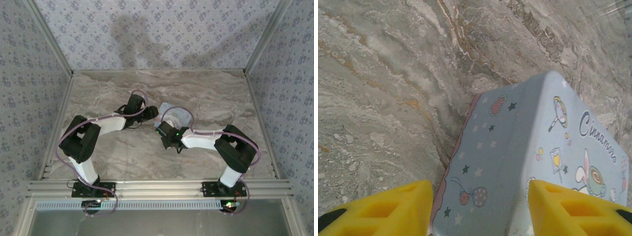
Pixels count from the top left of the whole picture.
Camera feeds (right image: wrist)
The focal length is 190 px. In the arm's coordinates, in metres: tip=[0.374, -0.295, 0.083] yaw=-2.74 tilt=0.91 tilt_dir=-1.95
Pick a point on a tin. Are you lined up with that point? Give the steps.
Tin: at (524, 162)
Going straight down, the gripper lands at: (420, 174)
Offset right in the image ≈ 0.023 m
Offset up in the image ≈ 0.012 m
Image right, in the arm's axes = (cos(yaw), sin(yaw)) = (cos(-2.74), sin(-2.74)) = (-0.920, -0.391)
Image up, in the arm's axes = (-sin(yaw), cos(yaw)) = (0.391, -0.920)
Move = offset right * image right + offset up * image up = 0.023 * (-0.920, -0.391) + 0.012 * (0.391, -0.920) = (-0.016, -0.020) m
New position = tip + move = (0.374, -0.295) + (-0.016, -0.020) = (0.358, -0.315) m
Distance to move = sqrt((-0.016)^2 + (-0.020)^2) = 0.026 m
Lined up (within 0.02 m)? 0.026 >= 0.02, so no
